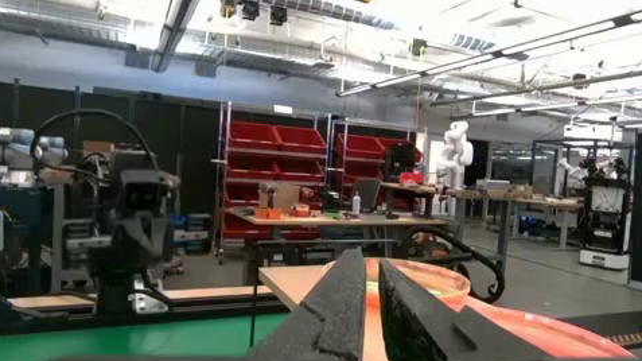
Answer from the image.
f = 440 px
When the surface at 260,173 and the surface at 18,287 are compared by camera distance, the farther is the surface at 260,173.
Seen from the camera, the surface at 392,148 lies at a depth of 4.77 m.
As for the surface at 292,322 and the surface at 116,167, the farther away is the surface at 116,167.
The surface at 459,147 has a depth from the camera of 3.53 m.
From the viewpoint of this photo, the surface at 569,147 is 5.60 m away.
